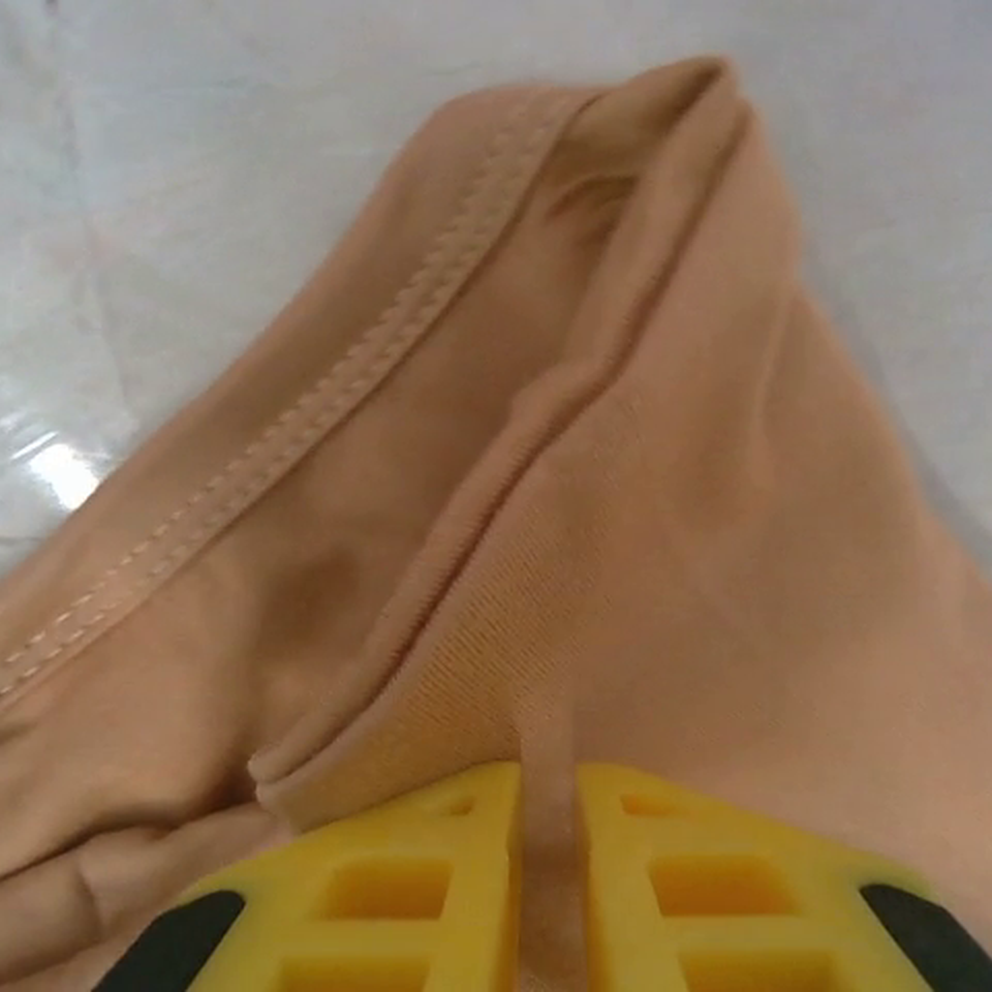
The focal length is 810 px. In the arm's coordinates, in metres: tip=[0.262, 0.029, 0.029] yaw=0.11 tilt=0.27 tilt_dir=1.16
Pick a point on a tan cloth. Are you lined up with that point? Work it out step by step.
Tan cloth: at (550, 490)
Spot straight below the gripper: (548, 805)
Error right in the picture ≈ 0.001 m
Error up in the picture ≈ 0.037 m
Picture right, in the arm's axes = (cos(yaw), sin(yaw)) = (cos(0.11), sin(0.11)) = (0.994, 0.110)
Picture up, in the arm's axes = (-sin(yaw), cos(yaw)) = (-0.110, 0.994)
Move = error right × picture right + error up × picture up = 0.001 × (0.994, 0.110) + 0.037 × (-0.110, 0.994) = (-0.003, 0.037) m
New position = tip + move = (0.262, 0.029) + (-0.003, 0.037) = (0.259, 0.066) m
Length of the move = √((-0.003)² + 0.037²) = 0.037 m
Lined up (within 0.02 m)? 0.037 ≥ 0.02, so no
